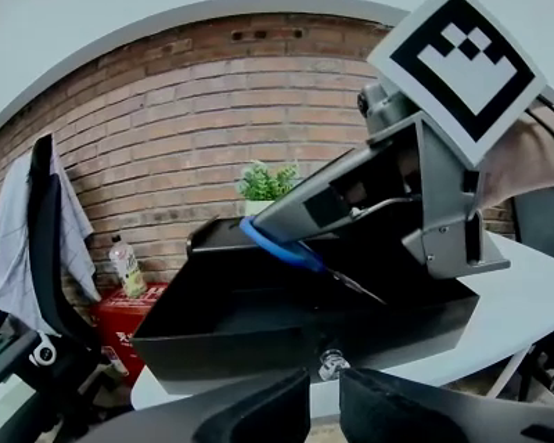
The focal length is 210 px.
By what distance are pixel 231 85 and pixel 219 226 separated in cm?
59.2

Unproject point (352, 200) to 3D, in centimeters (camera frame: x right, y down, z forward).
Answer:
(4.3, -1.4, 11.9)

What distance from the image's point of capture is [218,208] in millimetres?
747

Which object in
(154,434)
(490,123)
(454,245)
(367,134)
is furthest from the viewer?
(367,134)

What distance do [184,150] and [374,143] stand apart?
750 millimetres

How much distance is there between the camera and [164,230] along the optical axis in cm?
77.6

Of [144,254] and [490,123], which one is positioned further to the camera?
[144,254]

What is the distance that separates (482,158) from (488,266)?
0.278 feet

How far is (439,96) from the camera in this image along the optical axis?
70mm

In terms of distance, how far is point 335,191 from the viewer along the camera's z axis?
11.5 cm

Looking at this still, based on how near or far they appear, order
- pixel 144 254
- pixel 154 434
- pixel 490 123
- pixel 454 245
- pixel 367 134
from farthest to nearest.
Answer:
pixel 144 254 → pixel 367 134 → pixel 454 245 → pixel 490 123 → pixel 154 434

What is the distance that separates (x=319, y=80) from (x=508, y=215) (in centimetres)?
103.1

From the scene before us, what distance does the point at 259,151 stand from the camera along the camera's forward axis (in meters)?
0.702

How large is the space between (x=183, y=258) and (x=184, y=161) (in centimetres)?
35.2

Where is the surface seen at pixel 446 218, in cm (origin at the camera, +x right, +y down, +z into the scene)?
(8.3, -0.5, 8.4)

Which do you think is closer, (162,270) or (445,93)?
(445,93)

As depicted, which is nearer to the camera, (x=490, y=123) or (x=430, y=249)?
(x=490, y=123)

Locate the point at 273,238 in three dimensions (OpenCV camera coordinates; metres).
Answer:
(-0.003, 0.013, 0.157)

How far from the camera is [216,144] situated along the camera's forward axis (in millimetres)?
707

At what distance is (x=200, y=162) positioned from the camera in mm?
721

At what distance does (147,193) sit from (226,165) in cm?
31.7

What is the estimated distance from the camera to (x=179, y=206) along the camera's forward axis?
29.72 inches

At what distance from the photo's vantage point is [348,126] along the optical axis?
666mm
